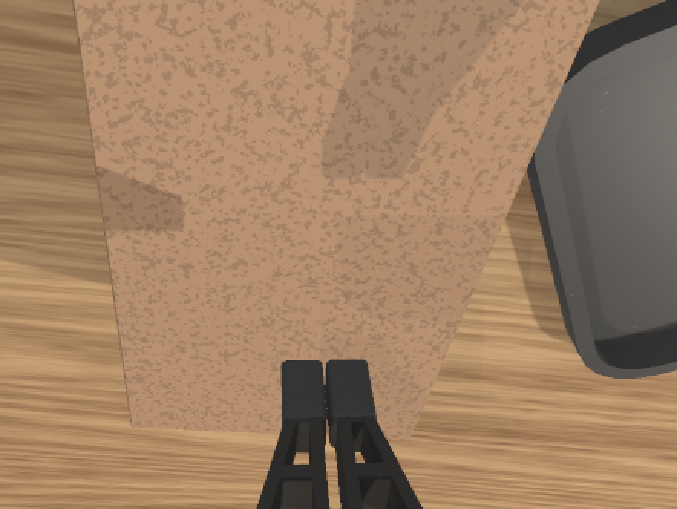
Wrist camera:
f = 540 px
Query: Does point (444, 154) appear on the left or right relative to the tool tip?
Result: right
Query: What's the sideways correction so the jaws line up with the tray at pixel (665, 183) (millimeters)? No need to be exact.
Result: 152 mm right
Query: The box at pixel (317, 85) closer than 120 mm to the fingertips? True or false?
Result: true
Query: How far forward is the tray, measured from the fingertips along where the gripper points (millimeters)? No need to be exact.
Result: approx. 102 mm
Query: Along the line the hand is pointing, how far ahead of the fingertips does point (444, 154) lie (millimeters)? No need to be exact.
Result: approx. 34 mm
